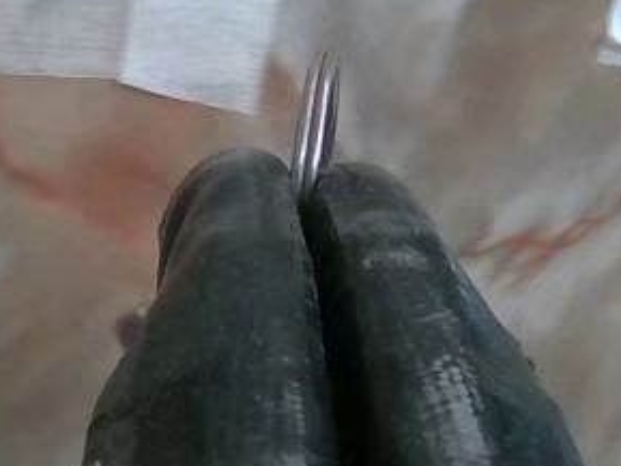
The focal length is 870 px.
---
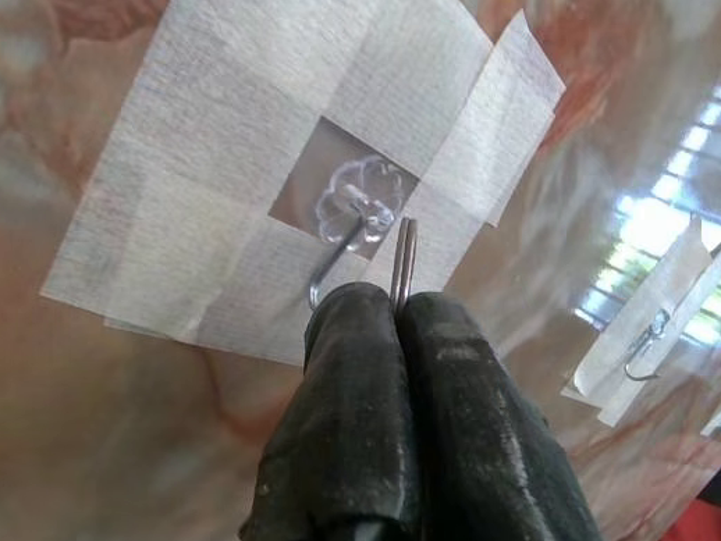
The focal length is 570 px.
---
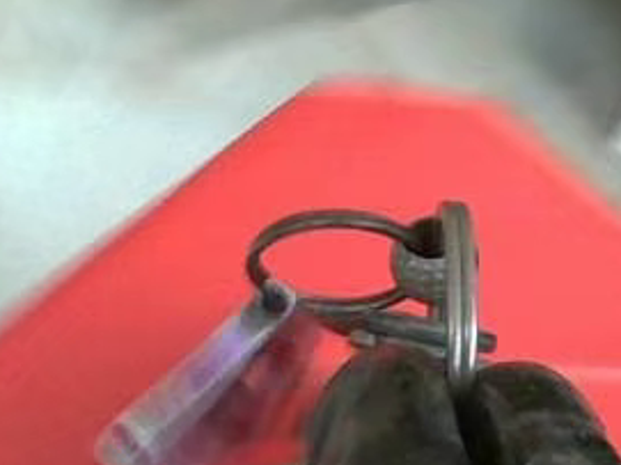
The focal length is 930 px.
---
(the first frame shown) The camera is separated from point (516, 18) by 21.4 centimetres.
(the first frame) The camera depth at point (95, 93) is 15.3 centimetres.
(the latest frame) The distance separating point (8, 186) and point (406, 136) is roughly 50.9 centimetres.
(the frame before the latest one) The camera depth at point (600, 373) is 25.9 centimetres.
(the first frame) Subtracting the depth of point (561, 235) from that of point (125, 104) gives -12.1 centimetres.
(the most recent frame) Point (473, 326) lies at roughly 9.8 centimetres from the camera.
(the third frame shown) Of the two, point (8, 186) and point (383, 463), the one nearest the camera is point (383, 463).
